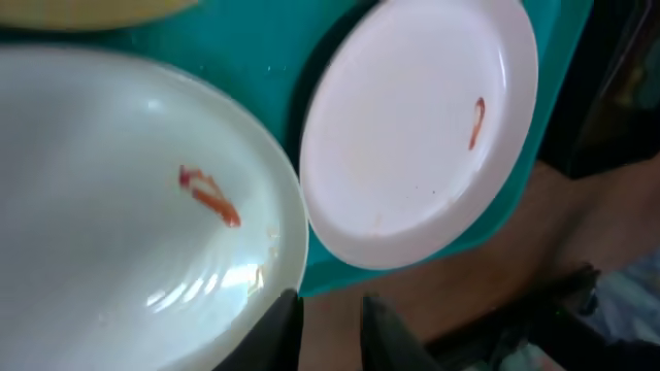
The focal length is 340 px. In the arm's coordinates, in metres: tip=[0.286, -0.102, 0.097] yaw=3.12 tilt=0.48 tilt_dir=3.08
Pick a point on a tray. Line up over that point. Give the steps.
Tray: pixel (241, 42)
Where the gripper would land: (244, 177)
Offset right in the picture ≈ 0.008 m
Offset up in the picture ≈ 0.062 m
Picture right, in the arm's axes = (cos(yaw), sin(yaw)) = (cos(3.12), sin(3.12)) = (-1.000, 0.022)
Picture up, in the arm's axes = (-sin(yaw), cos(yaw)) = (-0.022, -1.000)
Move = offset right × picture right + offset up × picture up = 0.008 × (-1.000, 0.022) + 0.062 × (-0.022, -1.000) = (-0.009, -0.062) m
New position = tip + move = (0.286, -0.102) + (-0.009, -0.062) = (0.277, -0.164) m
Length of the move = √((-0.009)² + (-0.062)²) = 0.063 m
Already lined up (within 0.02 m)? 0.063 ≥ 0.02, so no
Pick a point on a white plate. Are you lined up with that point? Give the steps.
White plate: pixel (434, 56)
Where the gripper would land: (244, 177)
Offset right in the picture ≈ 0.124 m
Offset up in the picture ≈ 0.052 m
Picture right, in the arm's axes = (cos(yaw), sin(yaw)) = (cos(3.12), sin(3.12)) = (-1.000, 0.022)
Picture up, in the arm's axes = (-sin(yaw), cos(yaw)) = (-0.022, -1.000)
Move = offset right × picture right + offset up × picture up = 0.124 × (-1.000, 0.022) + 0.052 × (-0.022, -1.000) = (-0.125, -0.049) m
New position = tip + move = (0.286, -0.102) + (-0.125, -0.049) = (0.161, -0.151) m
Length of the move = √((-0.125)² + (-0.049)²) = 0.134 m
Lined up (within 0.02 m)? 0.134 ≥ 0.02, so no
